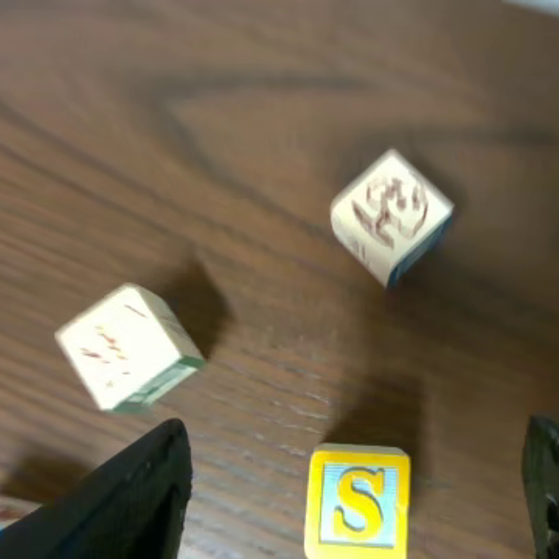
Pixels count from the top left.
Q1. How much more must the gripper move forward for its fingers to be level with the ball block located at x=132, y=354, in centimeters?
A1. 6.3 cm in the pointing direction.

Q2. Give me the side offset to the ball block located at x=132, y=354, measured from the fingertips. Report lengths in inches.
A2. 2.7 in to the left, more or less.

